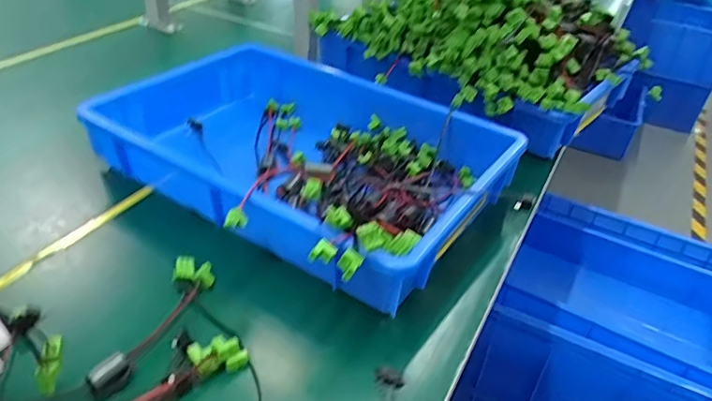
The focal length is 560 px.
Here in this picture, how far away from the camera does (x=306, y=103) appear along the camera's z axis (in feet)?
2.648

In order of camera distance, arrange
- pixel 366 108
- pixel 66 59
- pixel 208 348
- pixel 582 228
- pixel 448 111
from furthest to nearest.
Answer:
pixel 582 228
pixel 66 59
pixel 366 108
pixel 448 111
pixel 208 348

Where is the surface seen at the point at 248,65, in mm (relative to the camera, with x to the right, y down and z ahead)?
(-152, -191, 789)

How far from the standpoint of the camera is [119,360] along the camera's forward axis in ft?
1.384

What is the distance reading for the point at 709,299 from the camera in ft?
3.447

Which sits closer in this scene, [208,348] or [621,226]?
[208,348]

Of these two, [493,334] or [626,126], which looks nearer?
[493,334]

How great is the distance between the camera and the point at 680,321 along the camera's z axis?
1.039 meters

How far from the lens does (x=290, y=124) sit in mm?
738

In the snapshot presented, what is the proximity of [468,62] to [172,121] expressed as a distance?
427 mm

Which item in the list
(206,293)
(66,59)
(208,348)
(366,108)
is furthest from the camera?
(66,59)

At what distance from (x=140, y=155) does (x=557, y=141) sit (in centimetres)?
50.3

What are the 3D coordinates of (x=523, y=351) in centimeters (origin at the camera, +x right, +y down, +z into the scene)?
(28.0, 25.3, 93.4)

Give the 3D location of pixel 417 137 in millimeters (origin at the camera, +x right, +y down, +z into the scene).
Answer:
(78, -80, 710)

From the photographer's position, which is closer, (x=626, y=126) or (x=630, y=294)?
(x=630, y=294)

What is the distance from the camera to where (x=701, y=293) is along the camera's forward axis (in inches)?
41.66

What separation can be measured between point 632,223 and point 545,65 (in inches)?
22.88

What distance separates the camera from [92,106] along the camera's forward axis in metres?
0.618

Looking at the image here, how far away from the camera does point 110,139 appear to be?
1.948 ft

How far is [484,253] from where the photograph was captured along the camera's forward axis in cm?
61.3

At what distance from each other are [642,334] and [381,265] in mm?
682

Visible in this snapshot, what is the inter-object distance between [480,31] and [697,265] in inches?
27.97

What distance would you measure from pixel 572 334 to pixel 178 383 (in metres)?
0.666
